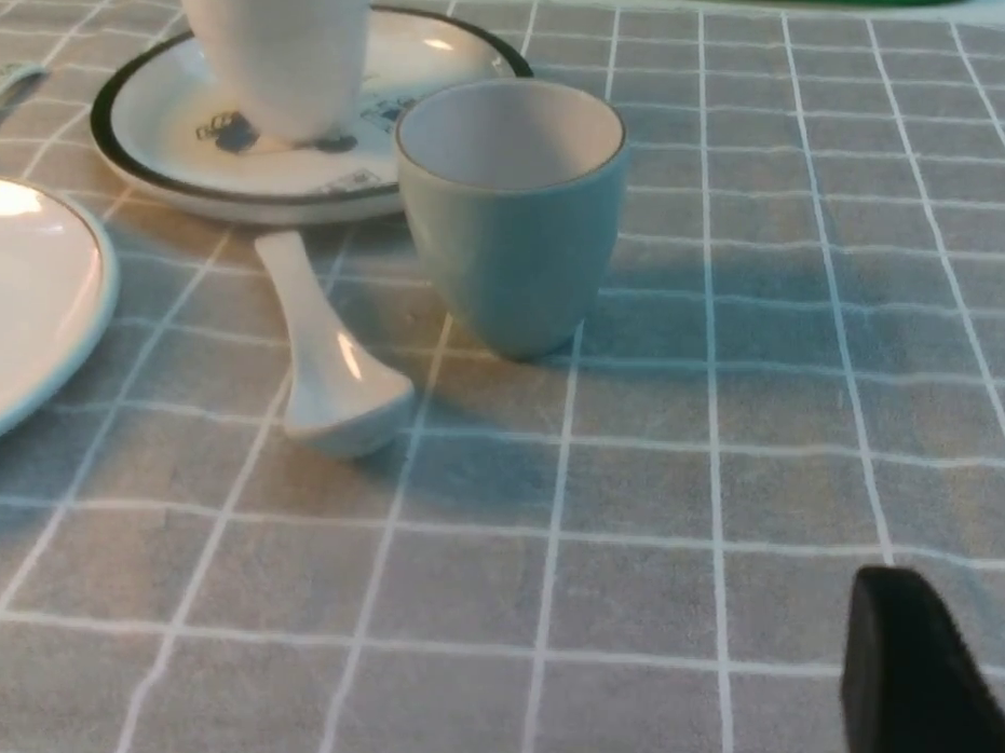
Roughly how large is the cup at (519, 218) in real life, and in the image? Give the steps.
Real span ≈ 9.5 cm
Edge pixels: (504, 79), (534, 357)
Span in pixels = √((534 - 504)² + (357 - 79)²) = 280 px
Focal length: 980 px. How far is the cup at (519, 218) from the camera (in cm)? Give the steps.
Depth = focal length · real span / span in pixels = 980 · 9.5 / 280 = 33.2 cm
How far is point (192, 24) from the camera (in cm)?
39.7
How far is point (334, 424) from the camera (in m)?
0.29
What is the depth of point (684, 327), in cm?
36.4
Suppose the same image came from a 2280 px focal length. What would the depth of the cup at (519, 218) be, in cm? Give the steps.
Depth = focal length · real span / span in pixels = 2280 · 9.5 / 280 = 77.4 cm
